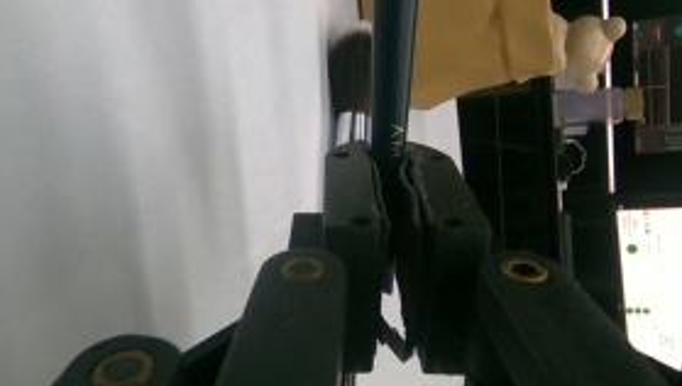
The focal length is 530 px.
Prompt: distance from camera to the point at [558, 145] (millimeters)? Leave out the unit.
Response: 1336

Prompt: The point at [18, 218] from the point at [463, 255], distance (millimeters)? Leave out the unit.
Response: 70

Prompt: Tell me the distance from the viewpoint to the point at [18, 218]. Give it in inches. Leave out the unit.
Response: 3.3

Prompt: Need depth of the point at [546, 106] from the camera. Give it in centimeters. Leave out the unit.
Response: 110.9

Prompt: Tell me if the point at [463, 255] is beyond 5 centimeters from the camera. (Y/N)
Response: Y

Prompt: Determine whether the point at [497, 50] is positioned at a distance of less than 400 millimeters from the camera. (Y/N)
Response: Y

